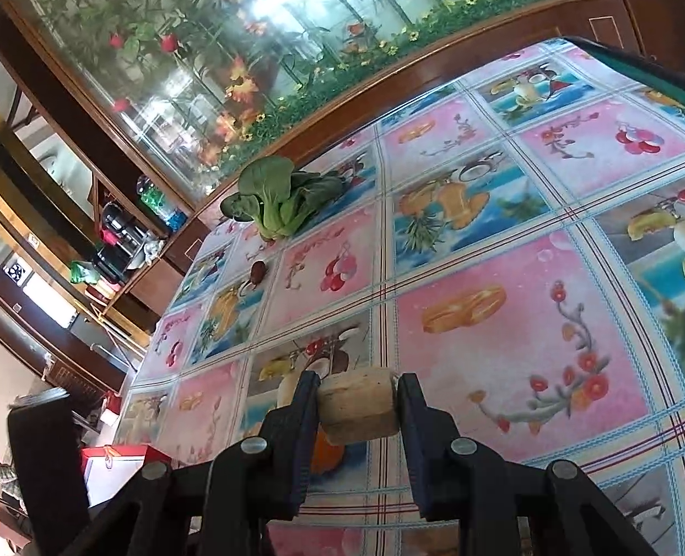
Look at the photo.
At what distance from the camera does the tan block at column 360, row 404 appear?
109 millimetres

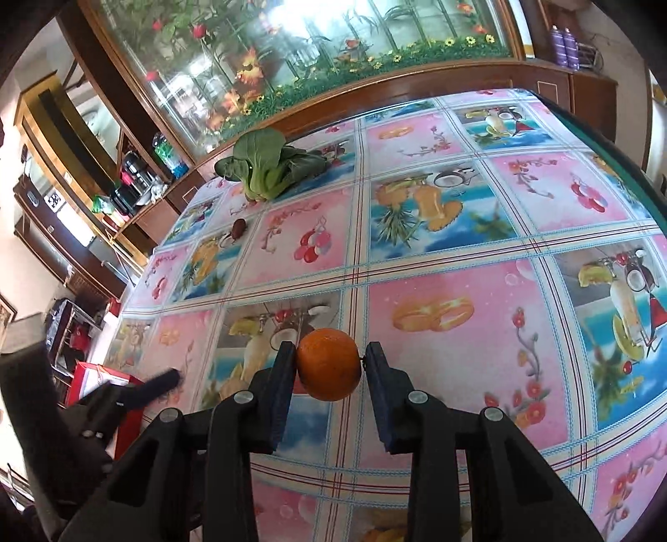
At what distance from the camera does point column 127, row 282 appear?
2870 millimetres

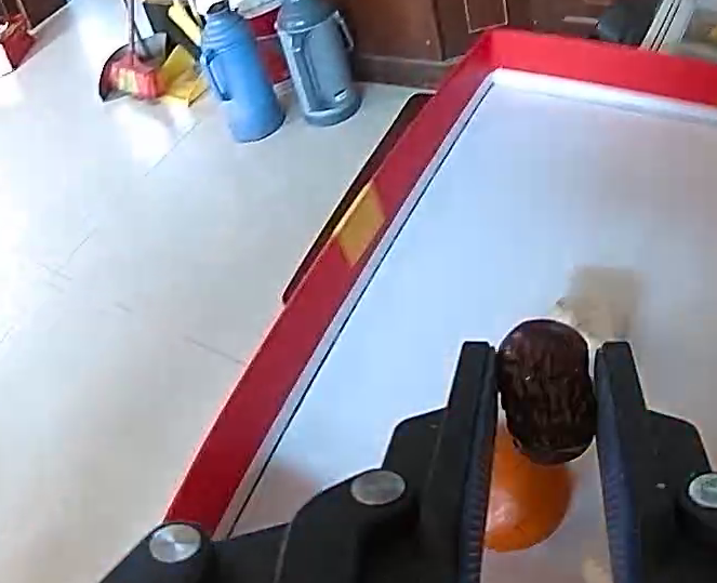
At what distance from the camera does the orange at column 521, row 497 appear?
149 millimetres

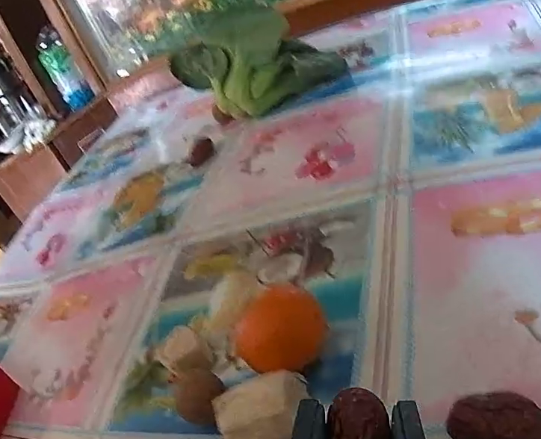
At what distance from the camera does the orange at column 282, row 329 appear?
157 millimetres

